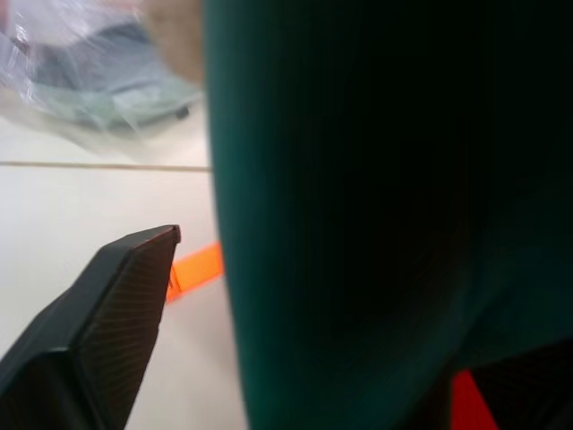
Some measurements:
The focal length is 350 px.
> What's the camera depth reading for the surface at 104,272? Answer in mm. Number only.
67
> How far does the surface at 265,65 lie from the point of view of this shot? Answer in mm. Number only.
61
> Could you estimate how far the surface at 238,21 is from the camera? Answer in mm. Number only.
66
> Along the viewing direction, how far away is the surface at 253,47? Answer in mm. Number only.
63
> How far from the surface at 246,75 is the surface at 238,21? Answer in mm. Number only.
11
